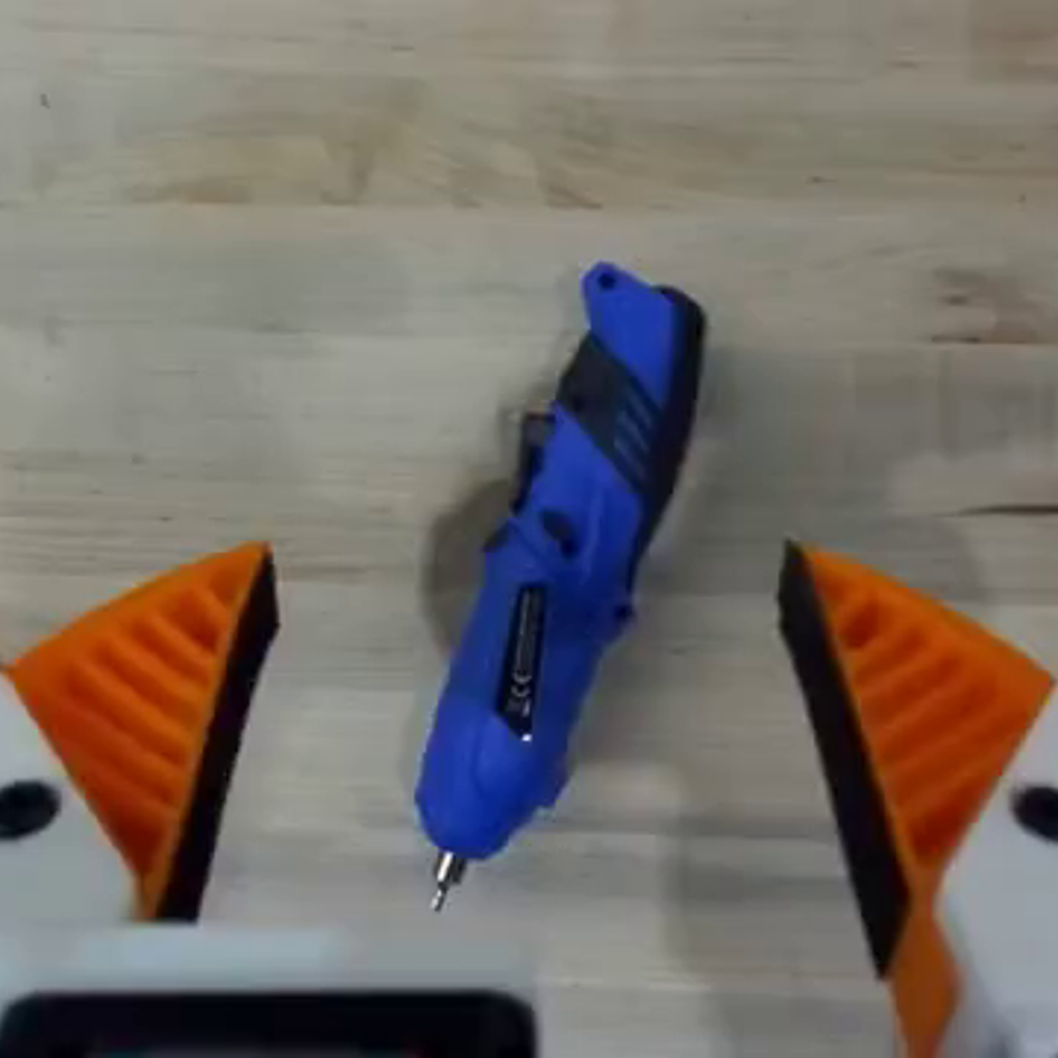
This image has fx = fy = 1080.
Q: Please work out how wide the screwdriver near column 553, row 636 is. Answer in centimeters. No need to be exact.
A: Approximately 5 centimeters
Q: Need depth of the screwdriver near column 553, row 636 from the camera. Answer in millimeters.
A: Approximately 354 millimeters
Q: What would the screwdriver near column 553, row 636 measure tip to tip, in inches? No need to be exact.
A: Approximately 9 inches
